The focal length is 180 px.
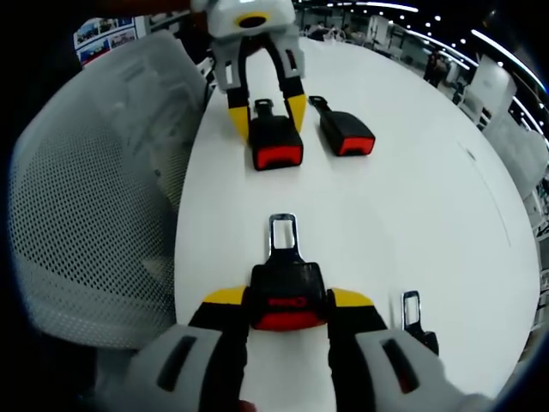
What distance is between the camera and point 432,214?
163mm

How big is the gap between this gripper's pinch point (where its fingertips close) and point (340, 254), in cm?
5.5

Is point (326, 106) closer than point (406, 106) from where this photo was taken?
Yes

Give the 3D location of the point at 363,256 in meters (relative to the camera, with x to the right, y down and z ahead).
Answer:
(0.072, 0.040, 0.140)

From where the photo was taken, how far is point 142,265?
0.402 ft

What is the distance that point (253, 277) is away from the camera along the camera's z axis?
0.379ft

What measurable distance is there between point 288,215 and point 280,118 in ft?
0.393

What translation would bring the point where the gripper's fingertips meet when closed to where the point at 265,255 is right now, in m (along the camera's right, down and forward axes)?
(-0.015, -0.025, 0.014)

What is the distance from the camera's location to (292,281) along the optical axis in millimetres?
111

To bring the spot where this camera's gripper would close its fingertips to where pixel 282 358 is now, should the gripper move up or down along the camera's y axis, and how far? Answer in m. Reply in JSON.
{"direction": "down", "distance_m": 0.047}

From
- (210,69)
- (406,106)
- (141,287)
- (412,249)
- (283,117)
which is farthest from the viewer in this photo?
(210,69)

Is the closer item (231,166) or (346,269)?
(346,269)

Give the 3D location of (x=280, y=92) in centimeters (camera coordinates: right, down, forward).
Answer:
(0.2, -21.3, 28.2)

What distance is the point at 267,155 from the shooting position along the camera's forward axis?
164 mm

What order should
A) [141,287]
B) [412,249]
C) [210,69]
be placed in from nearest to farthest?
1. [141,287]
2. [412,249]
3. [210,69]

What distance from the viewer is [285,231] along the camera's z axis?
15.1cm

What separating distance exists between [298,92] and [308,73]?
286mm

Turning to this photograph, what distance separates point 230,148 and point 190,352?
0.659 ft

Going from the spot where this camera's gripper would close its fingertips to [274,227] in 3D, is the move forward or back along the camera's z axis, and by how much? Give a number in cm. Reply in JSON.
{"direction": "forward", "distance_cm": 2.7}

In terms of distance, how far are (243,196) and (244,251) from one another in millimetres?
52

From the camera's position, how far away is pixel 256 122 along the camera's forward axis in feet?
0.612

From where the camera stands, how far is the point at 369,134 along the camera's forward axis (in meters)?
0.177

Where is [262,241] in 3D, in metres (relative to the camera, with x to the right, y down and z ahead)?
(-0.014, 0.026, 0.146)

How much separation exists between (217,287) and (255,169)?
0.392ft

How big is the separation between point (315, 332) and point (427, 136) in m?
0.389

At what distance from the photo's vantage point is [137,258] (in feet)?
0.396

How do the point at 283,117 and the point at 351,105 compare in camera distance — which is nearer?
the point at 283,117
